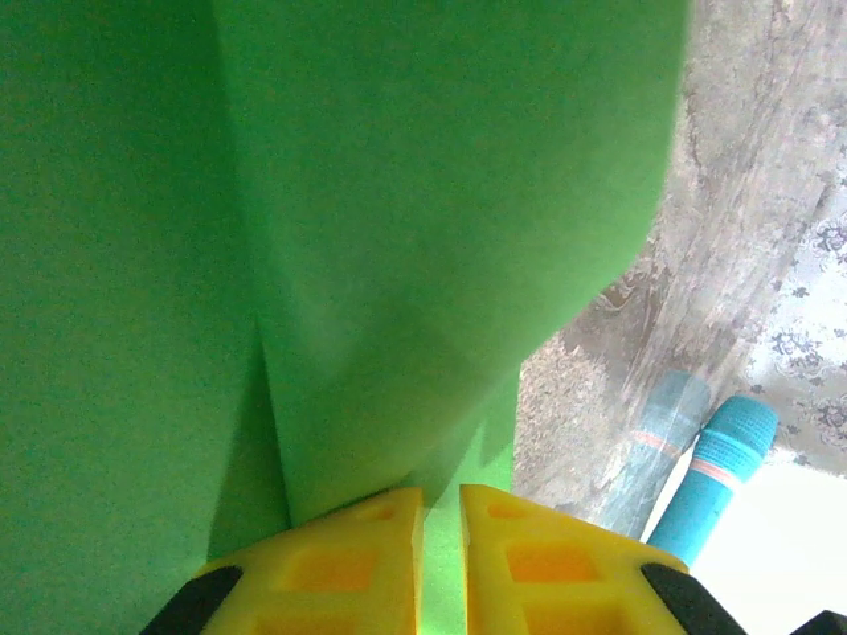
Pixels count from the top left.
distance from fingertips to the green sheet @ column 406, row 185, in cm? 5.9 cm
